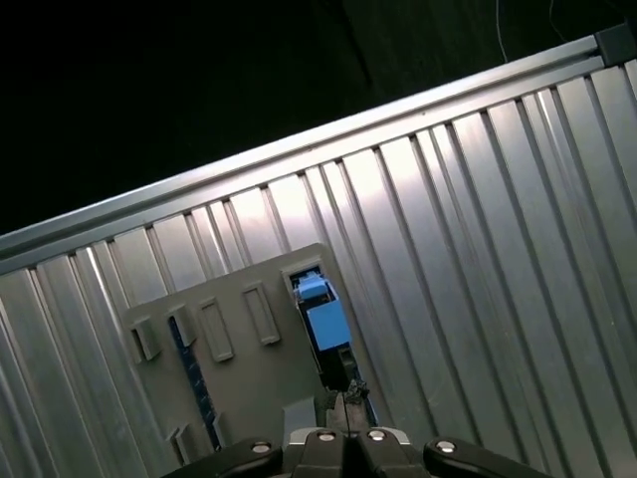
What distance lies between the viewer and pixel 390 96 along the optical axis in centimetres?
120.1

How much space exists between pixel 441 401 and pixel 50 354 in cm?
39.2

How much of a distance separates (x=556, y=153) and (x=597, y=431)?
295 mm

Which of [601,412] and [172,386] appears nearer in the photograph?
[172,386]

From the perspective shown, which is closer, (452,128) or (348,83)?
(452,128)

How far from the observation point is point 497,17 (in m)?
1.227

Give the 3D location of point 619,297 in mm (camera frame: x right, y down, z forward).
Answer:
(317, 57, 410)

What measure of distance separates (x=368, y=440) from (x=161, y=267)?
32.5 centimetres

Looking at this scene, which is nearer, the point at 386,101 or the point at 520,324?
the point at 520,324

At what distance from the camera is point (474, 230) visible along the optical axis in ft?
1.321

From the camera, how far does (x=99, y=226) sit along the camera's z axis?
38.3cm

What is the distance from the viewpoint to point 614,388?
1.346 feet

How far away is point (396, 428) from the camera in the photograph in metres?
0.398

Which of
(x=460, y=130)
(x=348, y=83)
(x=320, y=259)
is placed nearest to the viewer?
(x=320, y=259)

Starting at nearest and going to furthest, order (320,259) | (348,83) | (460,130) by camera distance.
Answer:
1. (320,259)
2. (460,130)
3. (348,83)

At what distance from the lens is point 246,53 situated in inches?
46.34

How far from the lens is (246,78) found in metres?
1.177

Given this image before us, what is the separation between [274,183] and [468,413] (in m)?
0.308

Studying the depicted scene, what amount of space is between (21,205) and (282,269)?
3.762 ft

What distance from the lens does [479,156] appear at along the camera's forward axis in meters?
0.403

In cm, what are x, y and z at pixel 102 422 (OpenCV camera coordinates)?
(-21.3, 17.6, 38.2)

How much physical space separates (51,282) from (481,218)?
43.3cm

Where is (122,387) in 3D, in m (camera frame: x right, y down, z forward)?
(-0.192, 0.142, 0.383)
